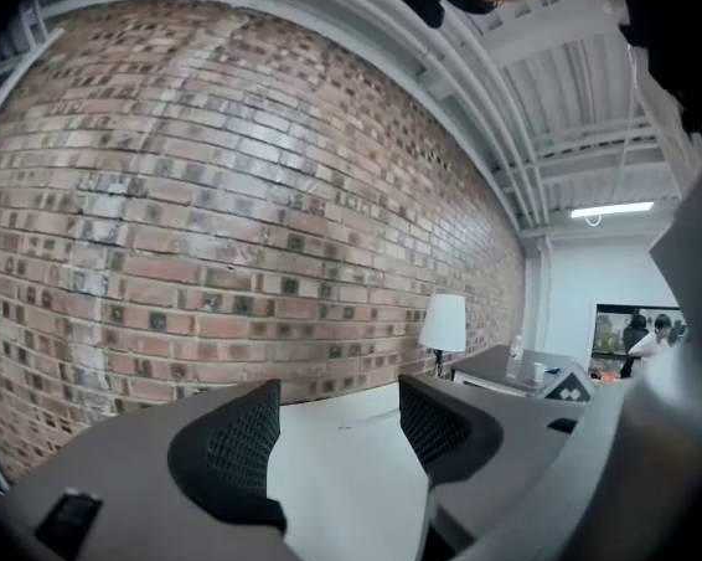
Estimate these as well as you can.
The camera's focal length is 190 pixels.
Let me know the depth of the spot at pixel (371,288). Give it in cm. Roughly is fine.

64

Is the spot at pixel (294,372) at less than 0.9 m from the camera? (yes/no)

Yes.

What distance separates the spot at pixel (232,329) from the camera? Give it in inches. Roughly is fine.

16

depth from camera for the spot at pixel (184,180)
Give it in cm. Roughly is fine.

32

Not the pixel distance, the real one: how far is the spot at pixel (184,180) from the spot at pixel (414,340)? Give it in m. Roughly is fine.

0.97

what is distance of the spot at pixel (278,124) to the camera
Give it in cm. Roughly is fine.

45

